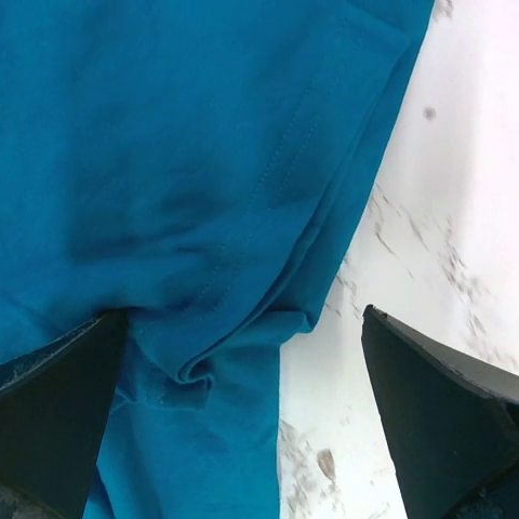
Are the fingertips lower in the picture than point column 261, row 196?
yes
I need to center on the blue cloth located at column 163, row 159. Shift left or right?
left
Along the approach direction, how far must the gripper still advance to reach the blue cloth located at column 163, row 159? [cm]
4.2 cm
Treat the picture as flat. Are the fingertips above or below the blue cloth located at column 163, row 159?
below
